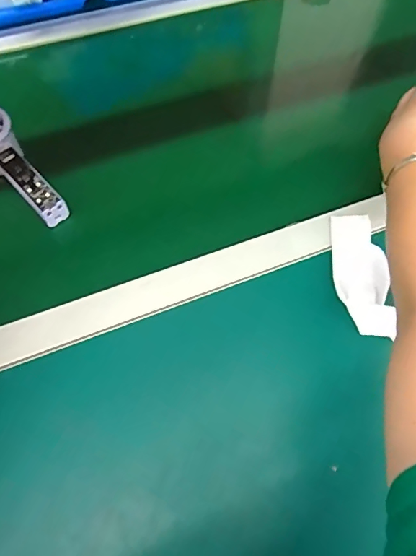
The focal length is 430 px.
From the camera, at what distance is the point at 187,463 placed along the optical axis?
0.383 m

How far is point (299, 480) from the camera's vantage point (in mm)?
373

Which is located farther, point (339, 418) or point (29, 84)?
point (29, 84)

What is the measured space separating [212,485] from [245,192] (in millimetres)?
705

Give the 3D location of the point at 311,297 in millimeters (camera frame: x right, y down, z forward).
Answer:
(106, 20, 438)

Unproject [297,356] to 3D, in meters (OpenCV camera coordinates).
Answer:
(0.088, 0.076, 0.418)

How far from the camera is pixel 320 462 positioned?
14.83 inches

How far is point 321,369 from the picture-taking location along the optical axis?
16.18 inches

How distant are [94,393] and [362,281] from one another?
291 millimetres

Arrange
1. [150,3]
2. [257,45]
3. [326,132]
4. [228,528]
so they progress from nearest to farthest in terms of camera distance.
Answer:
1. [228,528]
2. [150,3]
3. [257,45]
4. [326,132]

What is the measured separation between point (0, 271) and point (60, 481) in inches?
10.68

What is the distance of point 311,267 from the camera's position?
1.480 feet

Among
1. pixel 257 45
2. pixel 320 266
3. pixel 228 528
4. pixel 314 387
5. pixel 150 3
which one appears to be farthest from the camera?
pixel 257 45

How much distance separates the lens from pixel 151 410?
1.314 feet

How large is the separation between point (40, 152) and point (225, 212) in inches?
20.20

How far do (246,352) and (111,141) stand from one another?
1.035ft

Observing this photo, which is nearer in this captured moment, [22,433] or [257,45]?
[22,433]

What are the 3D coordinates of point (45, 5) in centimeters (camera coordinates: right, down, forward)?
(-23.0, -38.8, 61.5)

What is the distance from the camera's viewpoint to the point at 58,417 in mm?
390

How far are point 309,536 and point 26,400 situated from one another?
26.8cm

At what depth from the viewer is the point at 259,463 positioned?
0.383m

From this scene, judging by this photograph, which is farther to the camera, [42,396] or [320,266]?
[320,266]

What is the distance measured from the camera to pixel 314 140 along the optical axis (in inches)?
36.18
